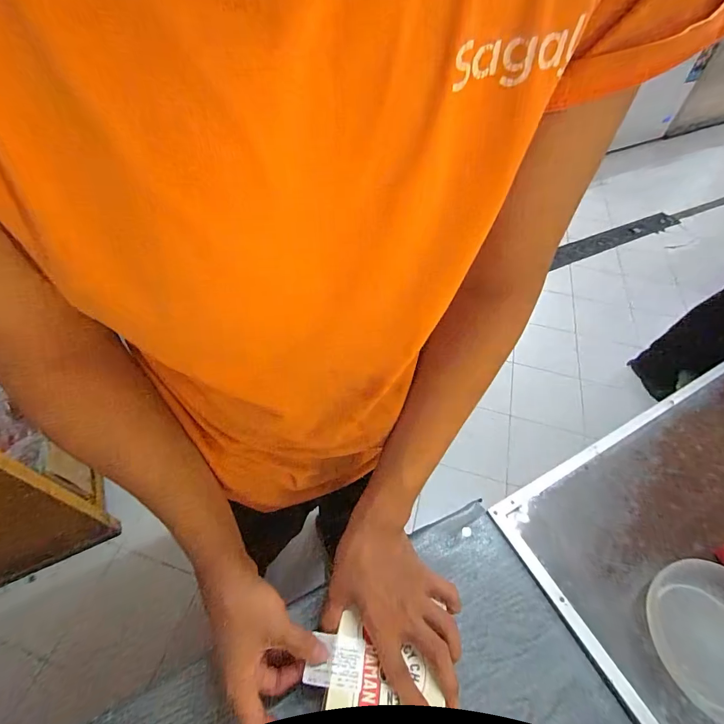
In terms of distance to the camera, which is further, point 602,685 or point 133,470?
point 602,685

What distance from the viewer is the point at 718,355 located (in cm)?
135.8

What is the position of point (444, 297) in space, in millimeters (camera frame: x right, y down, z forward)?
(59, -46, 259)

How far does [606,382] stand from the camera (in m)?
1.855

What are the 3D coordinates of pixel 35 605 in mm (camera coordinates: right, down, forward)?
(-969, 722, 1082)

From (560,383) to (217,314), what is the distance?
180.9 centimetres

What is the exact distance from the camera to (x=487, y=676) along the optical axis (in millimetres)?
395

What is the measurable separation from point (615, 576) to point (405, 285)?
19.19 inches

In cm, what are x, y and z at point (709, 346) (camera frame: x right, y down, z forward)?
(134.0, -6.1, 140.7)

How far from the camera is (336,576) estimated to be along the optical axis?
1.245 feet

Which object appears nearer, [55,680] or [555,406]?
[55,680]

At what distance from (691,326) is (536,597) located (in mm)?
1651

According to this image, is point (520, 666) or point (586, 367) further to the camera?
point (586, 367)

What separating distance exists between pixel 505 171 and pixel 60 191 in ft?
0.685

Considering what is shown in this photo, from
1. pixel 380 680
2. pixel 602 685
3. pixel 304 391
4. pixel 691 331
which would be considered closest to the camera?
pixel 304 391

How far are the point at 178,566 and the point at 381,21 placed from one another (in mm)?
1483

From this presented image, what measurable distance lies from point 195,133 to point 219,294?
3.75 inches

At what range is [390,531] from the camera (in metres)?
0.364

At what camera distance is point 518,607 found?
437 mm

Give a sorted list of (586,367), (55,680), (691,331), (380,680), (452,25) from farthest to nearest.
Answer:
(586,367) > (691,331) > (55,680) > (380,680) > (452,25)

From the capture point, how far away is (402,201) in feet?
0.664

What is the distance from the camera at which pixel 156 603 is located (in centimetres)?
113.8

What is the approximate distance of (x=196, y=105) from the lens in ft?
0.441
